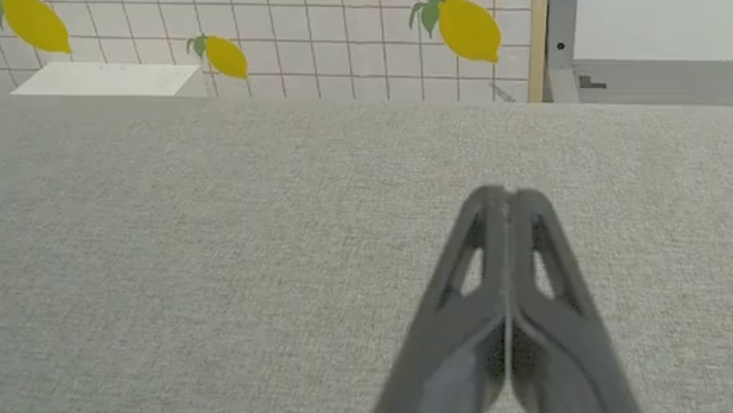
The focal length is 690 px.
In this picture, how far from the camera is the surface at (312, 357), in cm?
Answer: 24.9 cm
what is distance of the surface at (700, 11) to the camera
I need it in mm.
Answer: 927 mm
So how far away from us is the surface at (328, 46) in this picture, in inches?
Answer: 36.3 in
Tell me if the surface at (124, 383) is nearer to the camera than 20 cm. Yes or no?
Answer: No
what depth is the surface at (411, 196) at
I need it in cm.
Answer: 32.6 cm
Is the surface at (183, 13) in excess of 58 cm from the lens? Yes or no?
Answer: Yes
